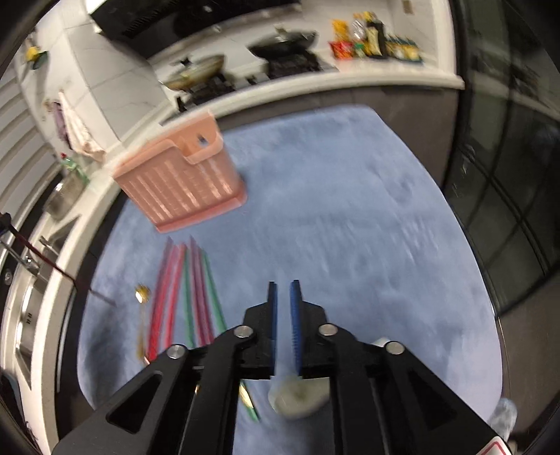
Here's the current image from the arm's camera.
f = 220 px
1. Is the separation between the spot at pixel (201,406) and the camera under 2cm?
no
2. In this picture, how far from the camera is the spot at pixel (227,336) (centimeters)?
Somewhere near 7.2cm.
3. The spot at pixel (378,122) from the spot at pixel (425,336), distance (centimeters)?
Looks like 44.6cm.
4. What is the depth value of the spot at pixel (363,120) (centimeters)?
43.0cm from the camera.
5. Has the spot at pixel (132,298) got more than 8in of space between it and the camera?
yes
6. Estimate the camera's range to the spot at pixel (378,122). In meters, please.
Estimated at 0.415m.
